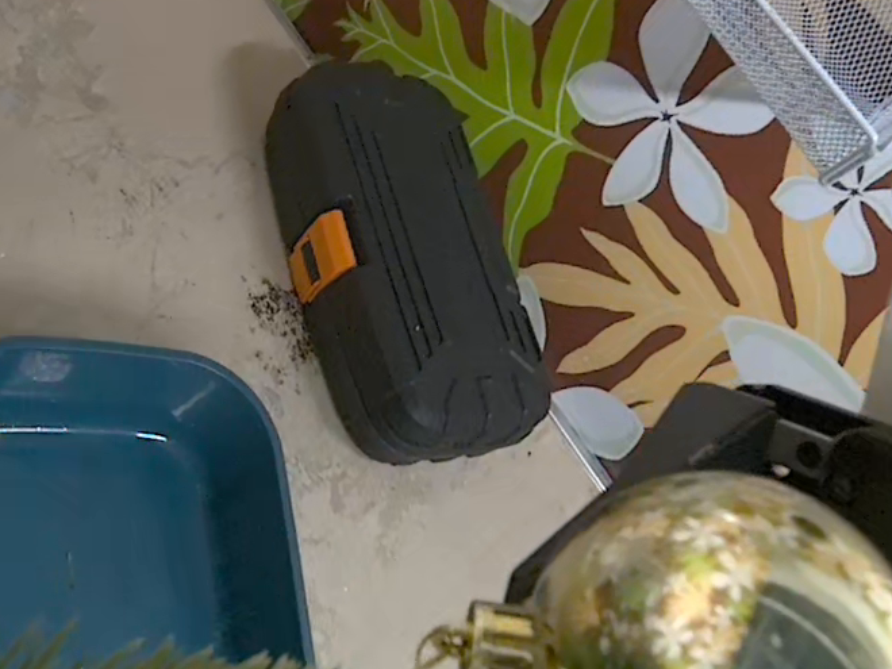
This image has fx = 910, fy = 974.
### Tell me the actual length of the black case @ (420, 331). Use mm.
253mm

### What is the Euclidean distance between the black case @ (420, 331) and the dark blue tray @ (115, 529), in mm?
201mm

